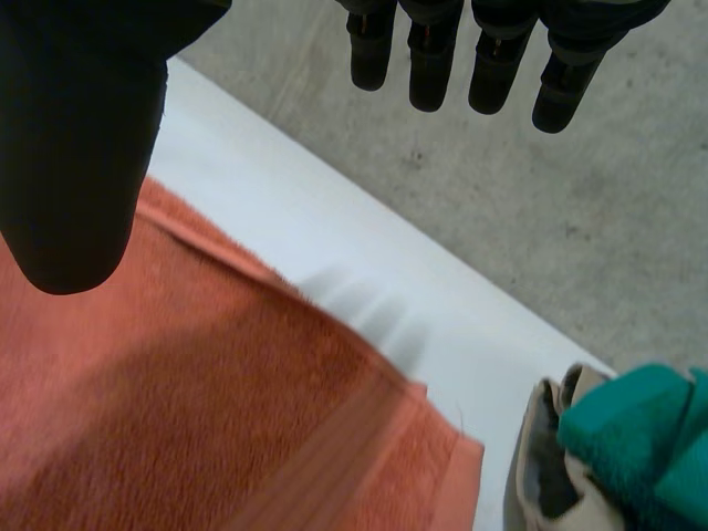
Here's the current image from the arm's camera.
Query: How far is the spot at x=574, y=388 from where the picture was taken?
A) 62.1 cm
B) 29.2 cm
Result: B
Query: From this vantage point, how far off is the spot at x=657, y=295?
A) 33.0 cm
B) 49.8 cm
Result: B
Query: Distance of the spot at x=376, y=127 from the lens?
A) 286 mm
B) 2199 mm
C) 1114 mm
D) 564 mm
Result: D
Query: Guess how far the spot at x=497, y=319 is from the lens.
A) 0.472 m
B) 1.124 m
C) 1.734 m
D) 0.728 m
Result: A
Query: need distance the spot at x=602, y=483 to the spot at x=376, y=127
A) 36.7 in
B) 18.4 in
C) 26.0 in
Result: B
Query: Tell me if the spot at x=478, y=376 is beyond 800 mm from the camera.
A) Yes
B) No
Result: B
